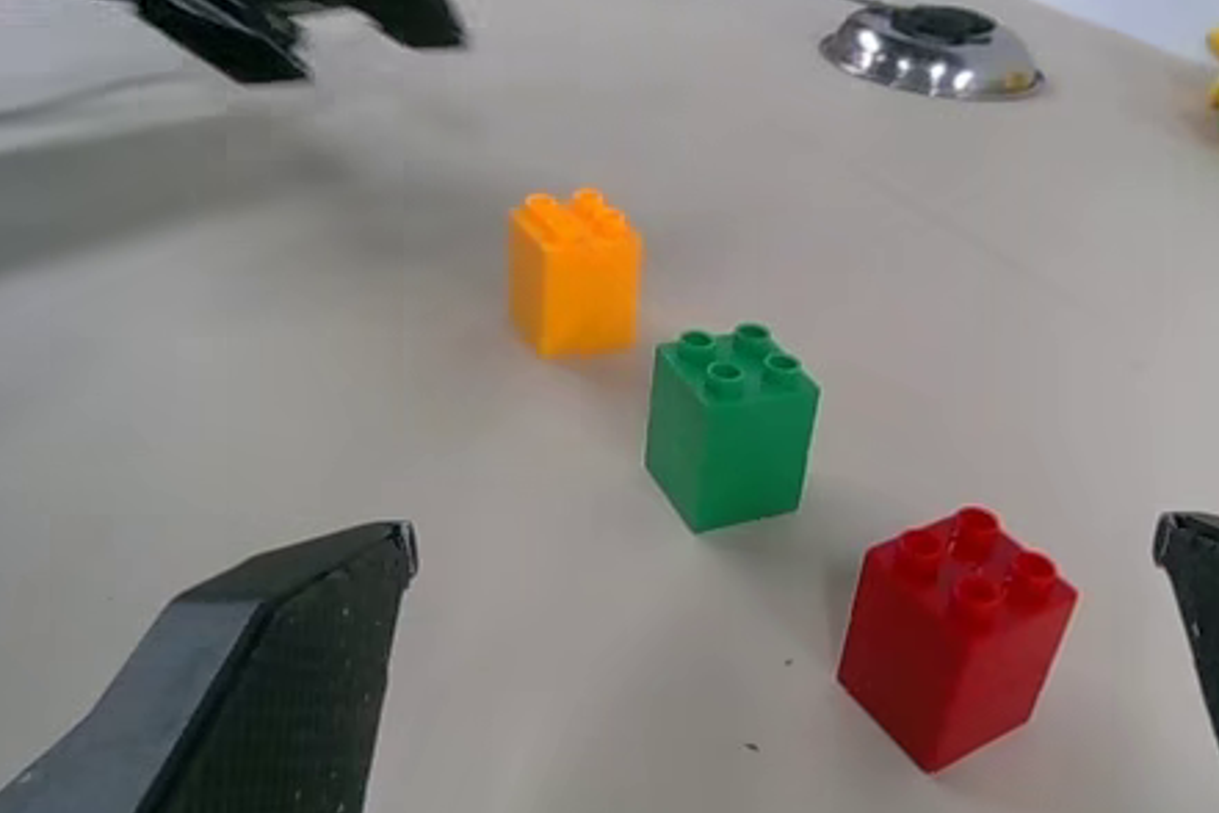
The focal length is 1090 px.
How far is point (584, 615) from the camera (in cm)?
25.7
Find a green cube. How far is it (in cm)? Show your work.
Position in the image: (736, 402)
Edges: (733, 333), (733, 524)
Apparent size = 524 - 333 = 191 px
Real size ≈ 5.0 cm
Depth = focal length * real size / apparent size = 1090 * 5.0 / 191 = 28.5 cm
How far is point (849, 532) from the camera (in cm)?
29.3
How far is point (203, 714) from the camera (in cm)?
6.4
